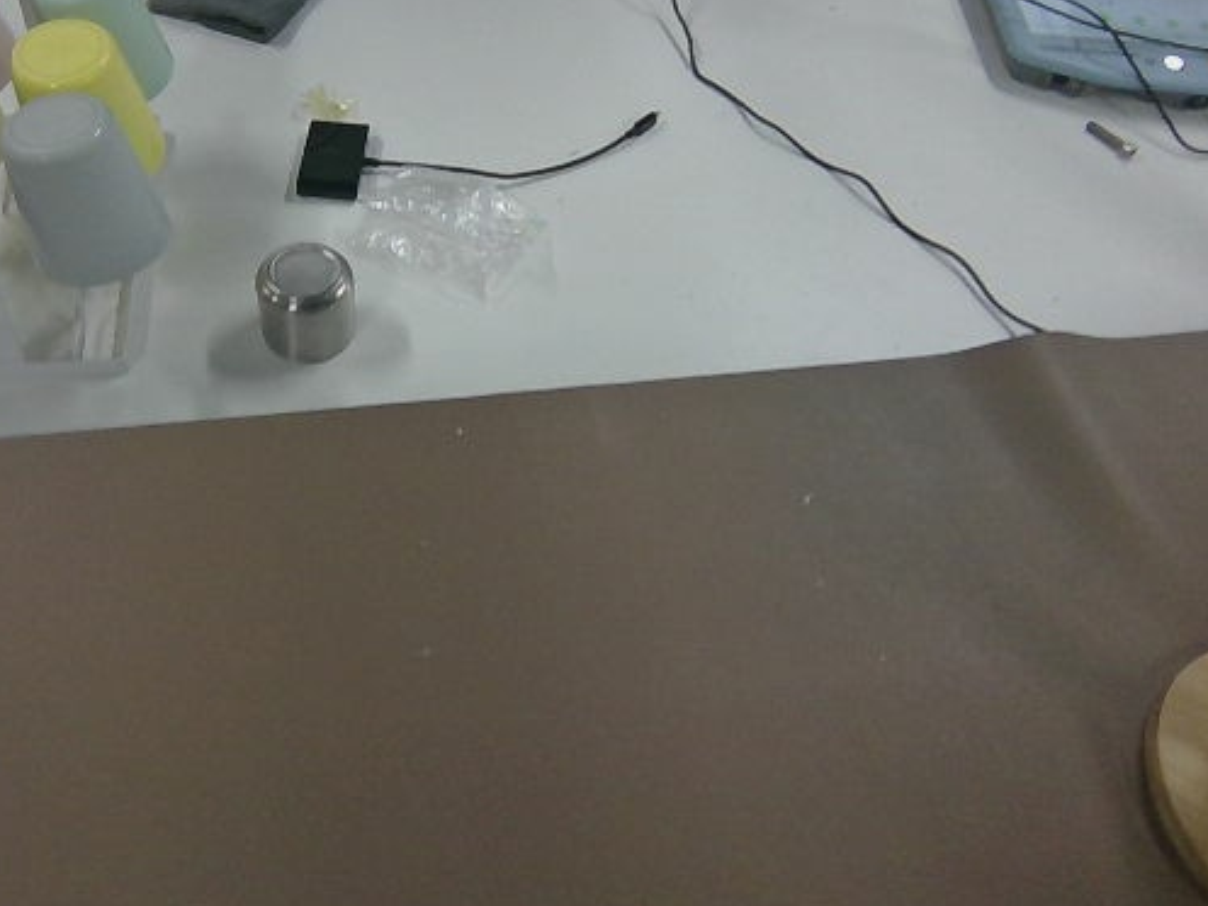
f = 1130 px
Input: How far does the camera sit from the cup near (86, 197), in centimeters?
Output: 58.5 cm.
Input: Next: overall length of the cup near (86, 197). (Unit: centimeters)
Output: 10.3 cm.
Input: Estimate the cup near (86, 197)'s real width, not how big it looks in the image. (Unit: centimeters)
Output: 6.4 cm.
